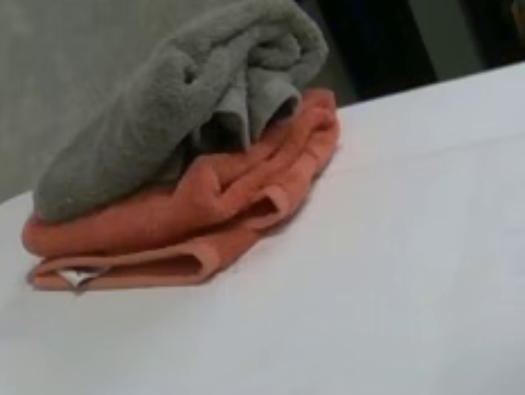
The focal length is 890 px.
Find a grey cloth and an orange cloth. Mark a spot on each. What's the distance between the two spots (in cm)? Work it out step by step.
Grey cloth: at (233, 71), depth ≈ 59.4 cm
Orange cloth: at (167, 235), depth ≈ 60.6 cm
Gap across the image ≈ 12.0 cm
Depth gap = 60.6 - 59.4 = 1.2 cm
Straight-line distance = sqrt(gap across the image^2 + depth gap^2) = sqrt(12.0^2 + 1.2^2) = 12.1 cm
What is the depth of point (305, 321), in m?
0.499
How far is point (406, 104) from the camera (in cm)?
72.1
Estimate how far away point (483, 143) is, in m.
0.601
